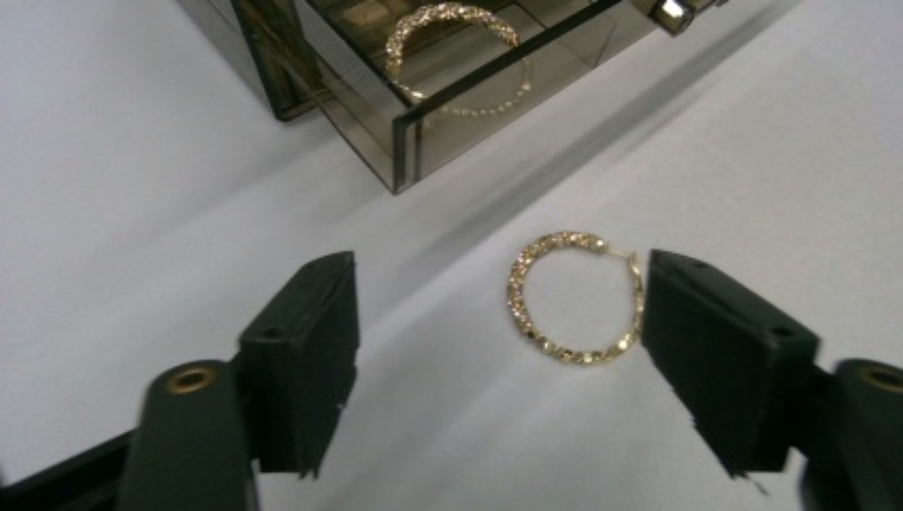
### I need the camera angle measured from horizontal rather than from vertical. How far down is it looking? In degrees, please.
63 degrees

